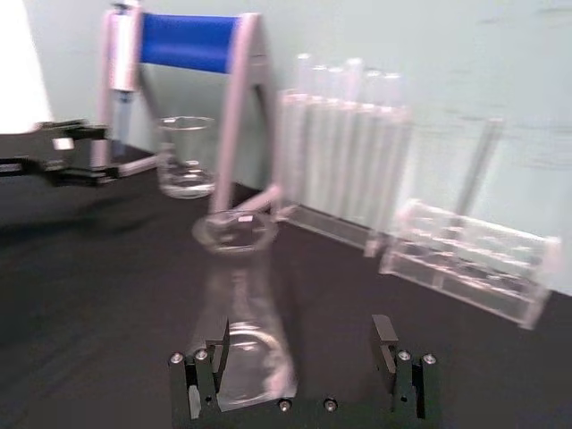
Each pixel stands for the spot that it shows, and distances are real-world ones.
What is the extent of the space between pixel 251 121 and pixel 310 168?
5.30 inches

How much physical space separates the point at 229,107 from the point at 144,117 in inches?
15.34

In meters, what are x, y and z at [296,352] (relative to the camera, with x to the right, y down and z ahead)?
(0.011, 0.125, 0.320)

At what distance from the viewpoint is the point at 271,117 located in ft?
1.651

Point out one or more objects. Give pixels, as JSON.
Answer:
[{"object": "flask", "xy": [239, 303]}]

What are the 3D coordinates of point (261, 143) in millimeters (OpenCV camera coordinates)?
(-38, -120, 593)

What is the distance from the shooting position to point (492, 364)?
31.9cm

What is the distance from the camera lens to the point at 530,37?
0.340 m

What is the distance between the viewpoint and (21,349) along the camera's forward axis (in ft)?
1.000

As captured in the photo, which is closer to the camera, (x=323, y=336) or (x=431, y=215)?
(x=323, y=336)

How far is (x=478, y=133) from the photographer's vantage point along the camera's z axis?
1.303 ft

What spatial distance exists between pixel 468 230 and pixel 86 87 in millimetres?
880

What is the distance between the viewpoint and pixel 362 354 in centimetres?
32.2

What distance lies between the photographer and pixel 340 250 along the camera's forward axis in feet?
1.520

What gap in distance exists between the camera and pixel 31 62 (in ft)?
3.070

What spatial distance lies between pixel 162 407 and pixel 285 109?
0.357 m

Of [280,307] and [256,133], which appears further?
[256,133]

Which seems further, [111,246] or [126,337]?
[111,246]
